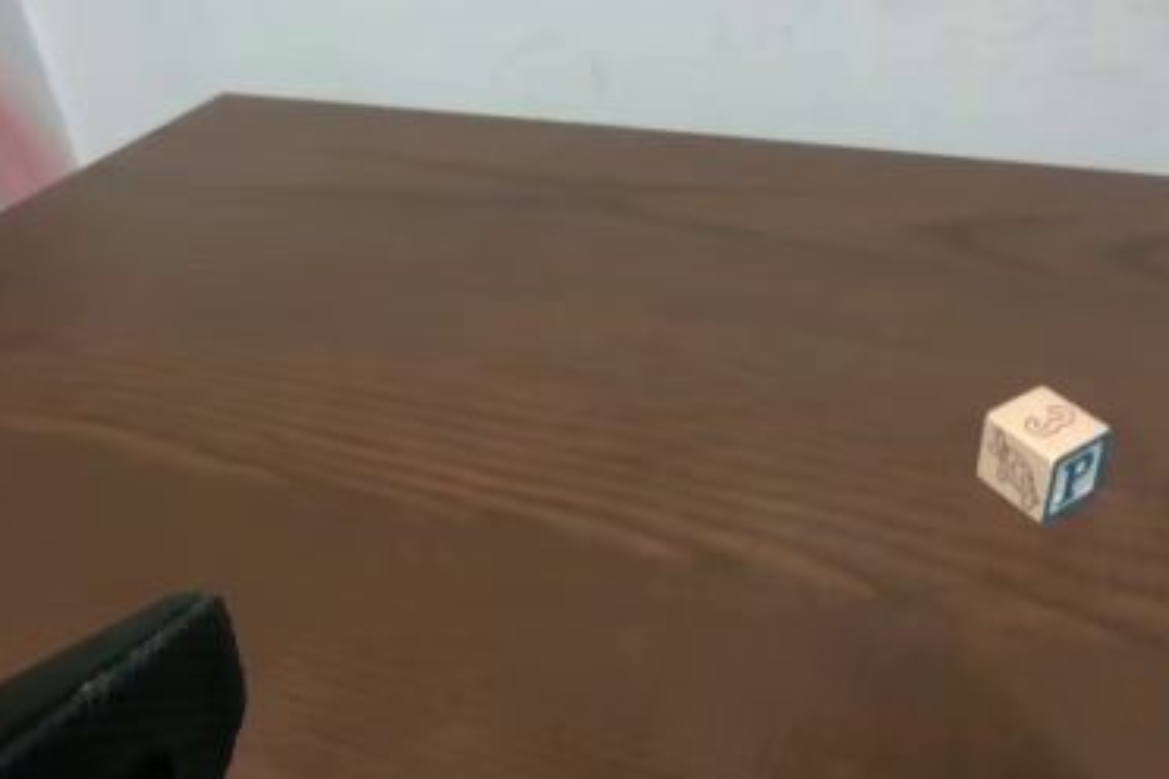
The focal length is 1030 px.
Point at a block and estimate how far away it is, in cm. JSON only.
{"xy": [1044, 450], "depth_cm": 33.9}
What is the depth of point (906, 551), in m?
0.34
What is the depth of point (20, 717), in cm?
6.8
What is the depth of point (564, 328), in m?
0.46
